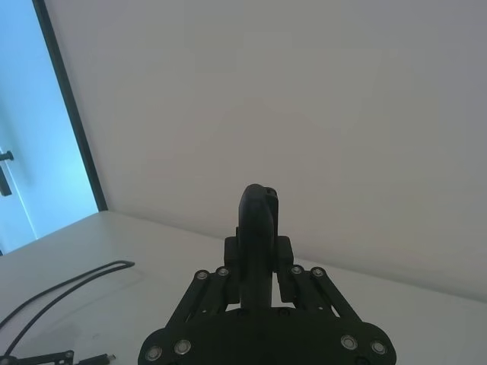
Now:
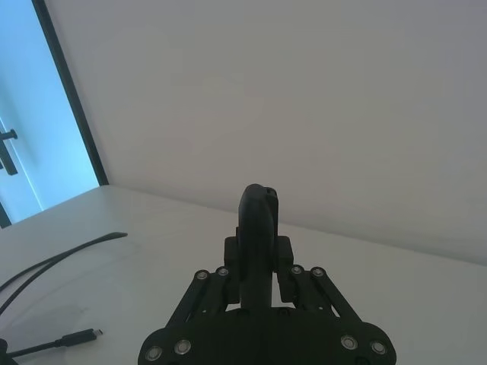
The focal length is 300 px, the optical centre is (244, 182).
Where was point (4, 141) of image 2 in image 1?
[0, 162]
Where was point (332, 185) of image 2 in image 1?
[321, 219]
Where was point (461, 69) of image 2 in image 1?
[428, 128]
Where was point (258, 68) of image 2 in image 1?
[256, 114]
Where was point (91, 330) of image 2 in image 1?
[105, 355]
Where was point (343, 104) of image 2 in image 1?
[331, 149]
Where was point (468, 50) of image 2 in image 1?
[432, 113]
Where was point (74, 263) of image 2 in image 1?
[82, 290]
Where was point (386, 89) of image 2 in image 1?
[367, 139]
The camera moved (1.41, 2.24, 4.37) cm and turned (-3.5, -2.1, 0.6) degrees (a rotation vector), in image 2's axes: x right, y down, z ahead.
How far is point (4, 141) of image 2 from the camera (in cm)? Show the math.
Match in image 1: (0, 162)
Lens distortion: small
Corrected for the turn = (0, 162) rotated by (3.5, 2.1, -0.6) degrees = (16, 147)
Parallax in x = 16 - 4 = 12 px
Pixels from centre = 16 - 244 = -228 px
Depth = (focal length × move right - pixels from centre × move ahead) / parallax = (300 × 1.41 - (-228) × 4.37) / 12 = (423 - (-996.36)) / 12 = 1419.36 / 12 = 118.3 cm
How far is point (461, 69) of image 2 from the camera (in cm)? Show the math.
Match in image 1: (428, 128)
Lens distortion: small
Corrected for the turn = (428, 128) rotated by (3.5, 2.1, -0.6) degrees = (445, 105)
Parallax in y = 105 - 69 = 36 px
Pixels from centre = 105 - 182 = -77 px
Depth = (focal length × move down - pixels from centre × move ahead) / parallax = (300 × 2.24 - (-77) × 4.37) / 36 = (672 - (-336.49)) / 36 = 1008.49 / 36 = 28.0 cm
